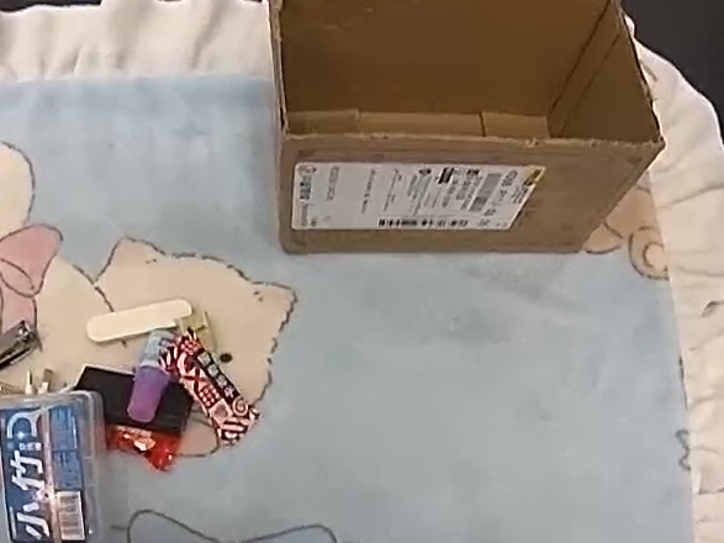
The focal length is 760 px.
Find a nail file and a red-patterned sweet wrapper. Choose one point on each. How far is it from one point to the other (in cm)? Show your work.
Nail file: at (157, 316), depth ≈ 44.9 cm
Red-patterned sweet wrapper: at (226, 410), depth ≈ 42.6 cm
Difference in the image plane ≈ 6.9 cm
Depth difference = 44.9 - 42.6 = 2.3 cm
Total distance = √(difference in the image plane² + depth difference²) = √(6.9² + 2.3²) = 7.3 cm
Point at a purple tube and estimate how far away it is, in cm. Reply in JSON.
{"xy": [151, 377], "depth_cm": 41.7}
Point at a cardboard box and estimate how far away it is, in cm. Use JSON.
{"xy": [445, 115], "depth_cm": 48.4}
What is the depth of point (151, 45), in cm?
51.5
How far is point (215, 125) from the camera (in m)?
0.491
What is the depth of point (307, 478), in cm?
42.4
